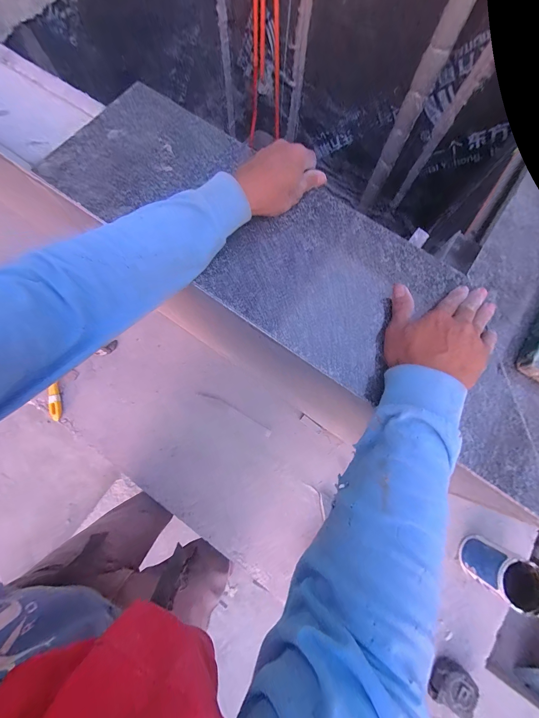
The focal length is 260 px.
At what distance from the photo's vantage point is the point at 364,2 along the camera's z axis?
1054mm

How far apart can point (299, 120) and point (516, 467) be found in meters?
1.928

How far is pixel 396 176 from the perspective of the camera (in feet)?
4.703

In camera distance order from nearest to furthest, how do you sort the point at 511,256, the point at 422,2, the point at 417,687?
the point at 417,687
the point at 511,256
the point at 422,2

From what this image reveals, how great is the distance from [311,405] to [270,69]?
72.02 inches

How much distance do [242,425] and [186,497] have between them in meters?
0.230

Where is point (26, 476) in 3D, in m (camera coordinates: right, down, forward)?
(-1.145, 0.555, 1.220)

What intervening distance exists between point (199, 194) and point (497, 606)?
41.77 inches

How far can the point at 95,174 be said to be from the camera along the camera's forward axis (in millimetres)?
359

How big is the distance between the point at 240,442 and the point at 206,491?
0.149m

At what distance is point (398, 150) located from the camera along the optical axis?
3.764ft

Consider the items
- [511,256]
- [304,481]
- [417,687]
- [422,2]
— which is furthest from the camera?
[422,2]

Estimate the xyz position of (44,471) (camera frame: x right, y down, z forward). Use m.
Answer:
(-1.072, 0.538, 1.235)

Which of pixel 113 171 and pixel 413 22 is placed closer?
pixel 113 171

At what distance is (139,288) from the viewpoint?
0.911 ft

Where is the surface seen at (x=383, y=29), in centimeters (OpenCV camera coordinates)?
(48.5, -140.3, 110.1)

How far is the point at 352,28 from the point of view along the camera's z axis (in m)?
1.134

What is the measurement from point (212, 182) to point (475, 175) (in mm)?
1558

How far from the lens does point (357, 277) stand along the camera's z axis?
335 millimetres

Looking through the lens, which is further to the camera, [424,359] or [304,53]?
[304,53]

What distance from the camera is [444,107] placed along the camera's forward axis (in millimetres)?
1116

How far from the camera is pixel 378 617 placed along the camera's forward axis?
0.179m
